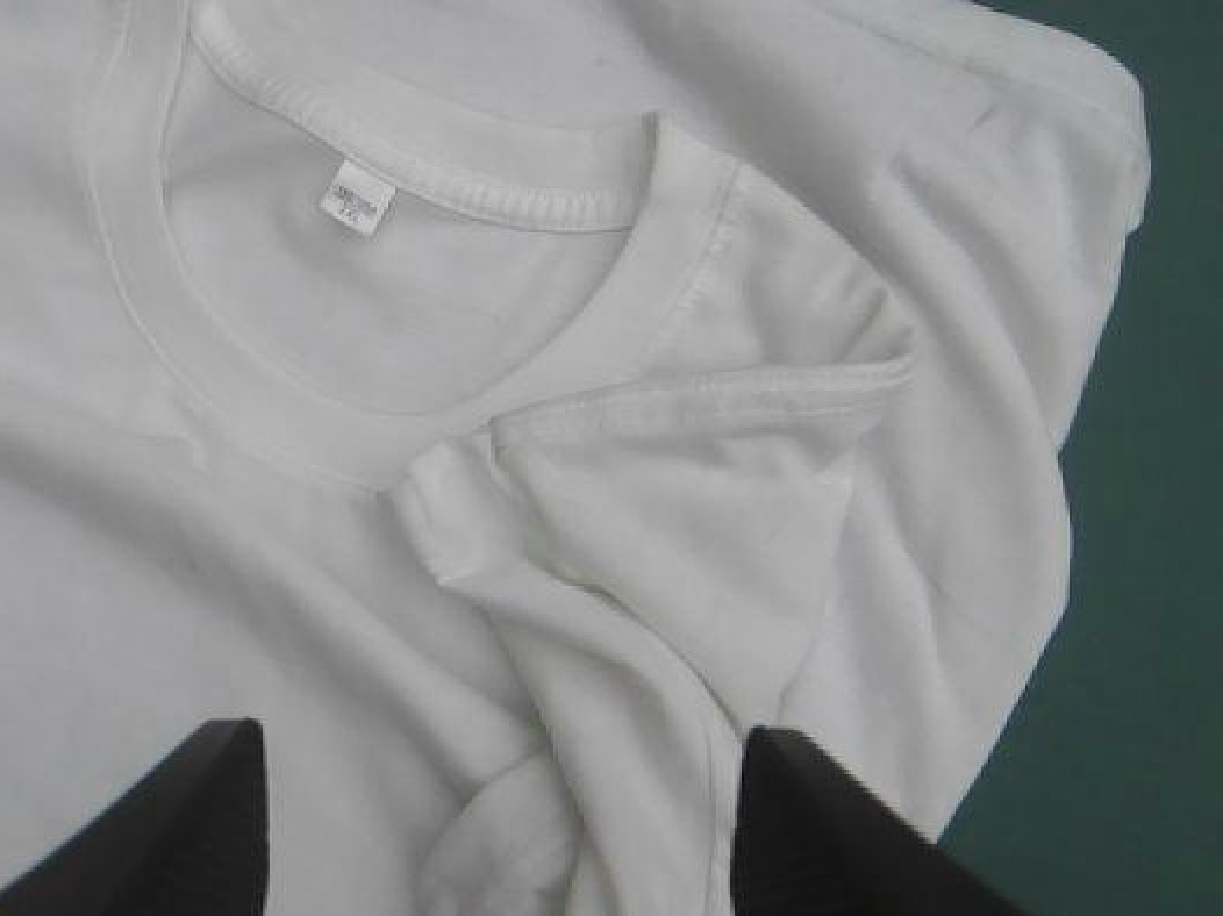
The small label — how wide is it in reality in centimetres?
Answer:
Approximately 1.7 centimeters.
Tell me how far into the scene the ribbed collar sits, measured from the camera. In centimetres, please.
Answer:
About 31.2 centimeters from the camera.
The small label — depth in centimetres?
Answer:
Estimated at 31.2 centimeters.
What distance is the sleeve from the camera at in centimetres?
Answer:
It's about 27.9 centimeters away.
